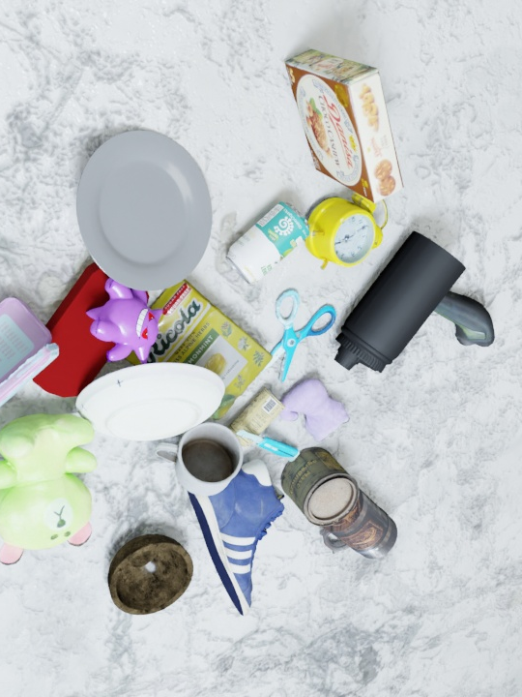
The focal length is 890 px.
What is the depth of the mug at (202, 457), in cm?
116.4
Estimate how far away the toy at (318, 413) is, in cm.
124.4
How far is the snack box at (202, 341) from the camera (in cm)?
112.4
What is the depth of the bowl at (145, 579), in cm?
123.4
